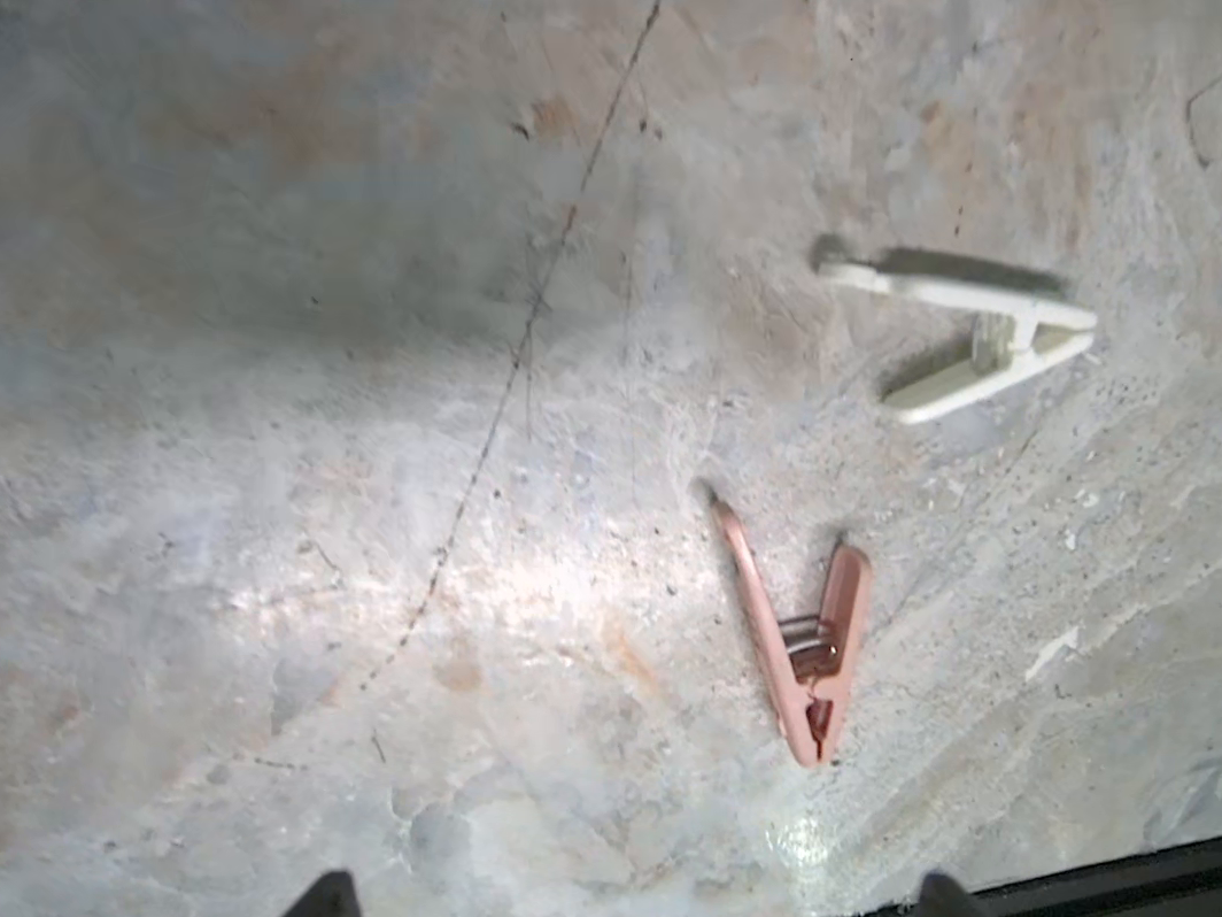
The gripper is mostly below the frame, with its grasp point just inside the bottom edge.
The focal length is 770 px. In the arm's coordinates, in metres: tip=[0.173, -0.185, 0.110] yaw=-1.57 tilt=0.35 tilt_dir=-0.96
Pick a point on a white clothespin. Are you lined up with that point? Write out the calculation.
White clothespin: pixel (1033, 330)
Going straight down, the gripper lands at: (520, 567)
Error right in the image ≈ 0.137 m
Error up in the image ≈ 0.050 m
Image right, in the arm's axes = (cos(yaw), sin(yaw)) = (cos(-1.57), sin(-1.57)) = (0.001, -1.000)
Image up, in the arm's axes = (-sin(yaw), cos(yaw)) = (1.000, 0.001)
Move = error right · image right + error up · image up = 0.137 · (0.001, -1.000) + 0.050 · (1.000, 0.001) = (0.050, -0.137) m
Target = tip + move = (0.173, -0.185) + (0.050, -0.137) = (0.223, -0.322) m
Distance to move = √(0.050² + (-0.137)²) = 0.146 m
Lined up (within 0.02 m)? 0.146 ≥ 0.02, so no
